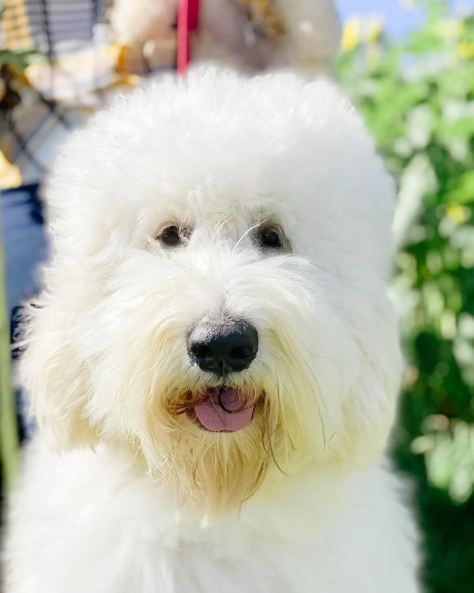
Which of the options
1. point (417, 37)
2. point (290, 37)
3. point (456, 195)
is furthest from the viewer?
point (417, 37)

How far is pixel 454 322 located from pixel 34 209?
1783 mm

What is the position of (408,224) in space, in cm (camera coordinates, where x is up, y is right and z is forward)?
(29, 68, 270)

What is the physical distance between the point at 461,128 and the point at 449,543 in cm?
156

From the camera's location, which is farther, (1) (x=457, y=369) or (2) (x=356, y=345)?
(1) (x=457, y=369)

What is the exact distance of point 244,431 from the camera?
118 centimetres

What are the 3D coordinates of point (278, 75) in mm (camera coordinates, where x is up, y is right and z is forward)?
(459, 86, 1413)

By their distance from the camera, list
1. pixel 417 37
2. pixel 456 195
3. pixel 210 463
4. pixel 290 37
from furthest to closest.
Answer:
pixel 417 37 > pixel 456 195 > pixel 290 37 > pixel 210 463

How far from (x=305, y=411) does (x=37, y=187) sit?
1129 millimetres

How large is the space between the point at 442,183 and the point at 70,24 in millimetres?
1492

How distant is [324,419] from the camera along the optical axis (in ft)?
3.82

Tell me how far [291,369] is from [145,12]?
1024 millimetres

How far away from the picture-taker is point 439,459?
2721 mm

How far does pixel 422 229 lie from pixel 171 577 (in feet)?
6.13

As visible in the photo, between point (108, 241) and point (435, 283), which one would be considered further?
point (435, 283)

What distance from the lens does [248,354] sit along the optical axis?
1.06 metres

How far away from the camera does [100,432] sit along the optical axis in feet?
4.26

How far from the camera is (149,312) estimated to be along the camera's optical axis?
3.58 ft

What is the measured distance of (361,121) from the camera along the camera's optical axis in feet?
4.74

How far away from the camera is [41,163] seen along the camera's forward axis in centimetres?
191

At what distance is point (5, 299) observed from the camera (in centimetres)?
170

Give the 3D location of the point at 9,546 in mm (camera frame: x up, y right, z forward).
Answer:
(-593, -538, 1609)
